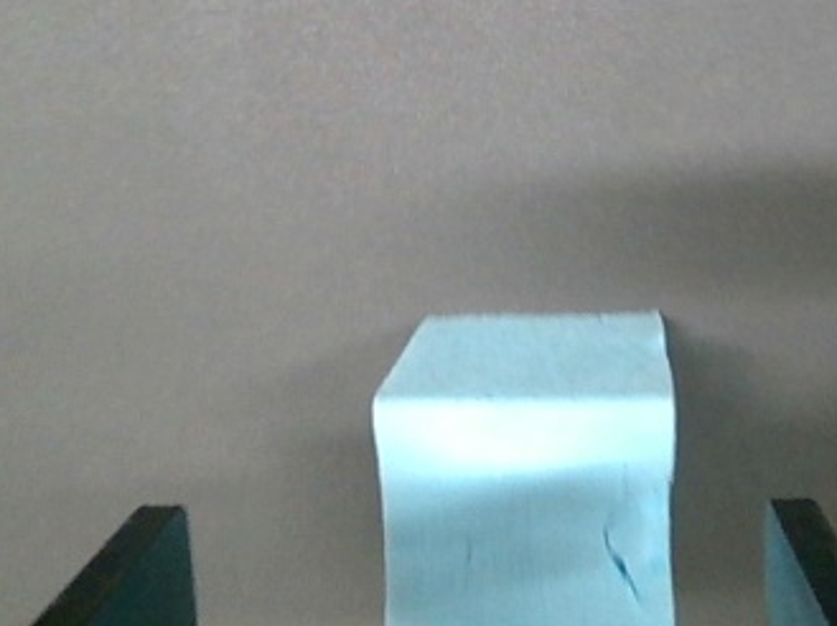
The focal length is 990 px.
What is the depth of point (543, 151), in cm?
23.3
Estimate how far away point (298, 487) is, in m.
0.249
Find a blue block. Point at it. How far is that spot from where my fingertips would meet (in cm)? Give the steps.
Where the fingertips would meet: at (482, 567), depth ≈ 16.4 cm
Blue block: at (522, 426), depth ≈ 17.8 cm
Forward = object depth - fingertip depth = 17.8 - 16.4 = 1.4 cm
Right of the fingertips ≈ 0.6 cm
Down from the fingertips ≈ -2.0 cm
Total distance = √(forward² + right² + down²) = √(1.4² + 0.6² + (-2.0)²) = 2.5 cm
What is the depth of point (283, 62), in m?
0.235
